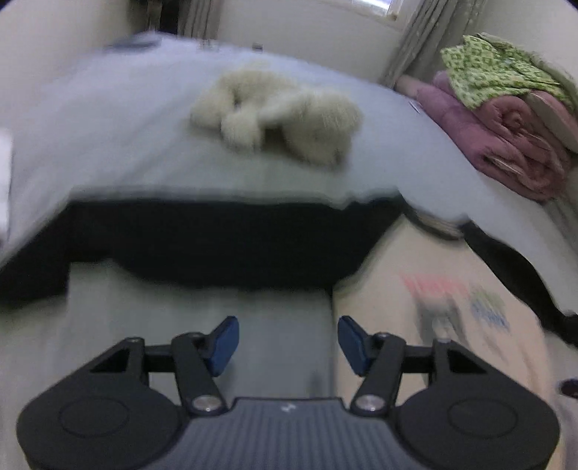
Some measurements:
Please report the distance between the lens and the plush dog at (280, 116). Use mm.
390 millimetres
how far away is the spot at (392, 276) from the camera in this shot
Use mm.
297 millimetres
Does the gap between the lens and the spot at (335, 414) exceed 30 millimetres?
Yes
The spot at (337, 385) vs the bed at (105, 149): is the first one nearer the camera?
Yes
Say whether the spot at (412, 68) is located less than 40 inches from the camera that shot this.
No
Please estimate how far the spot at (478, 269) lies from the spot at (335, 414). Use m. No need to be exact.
0.42 metres
